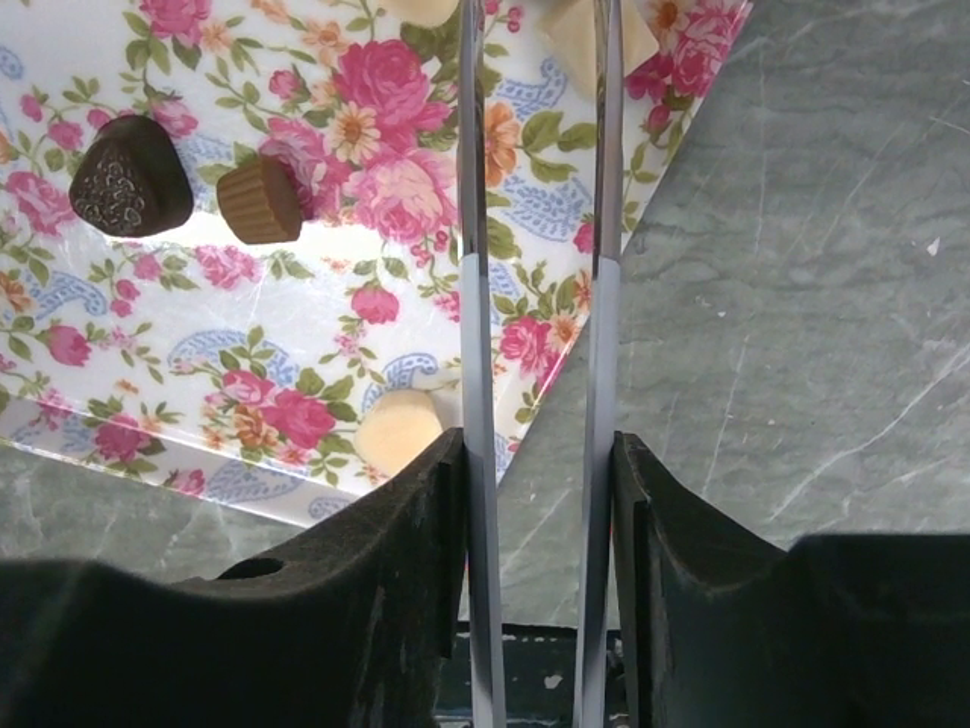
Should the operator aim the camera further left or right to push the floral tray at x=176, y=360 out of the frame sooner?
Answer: right
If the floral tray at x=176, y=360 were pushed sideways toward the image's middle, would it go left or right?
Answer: right
